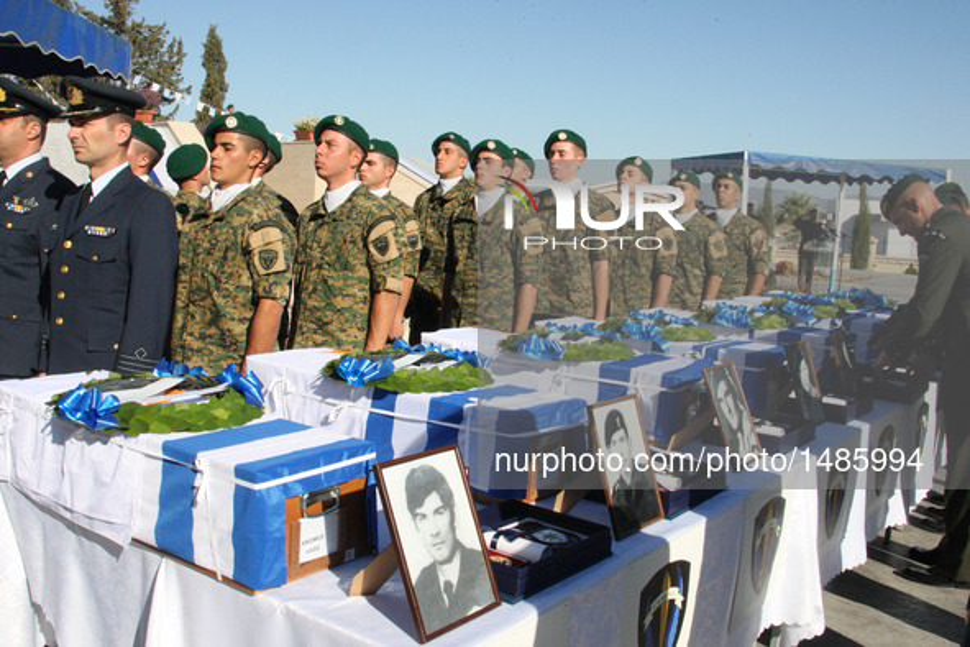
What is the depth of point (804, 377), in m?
2.205
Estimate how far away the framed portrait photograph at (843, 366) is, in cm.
229.8
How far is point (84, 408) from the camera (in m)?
1.509
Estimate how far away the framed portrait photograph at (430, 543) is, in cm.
120.3
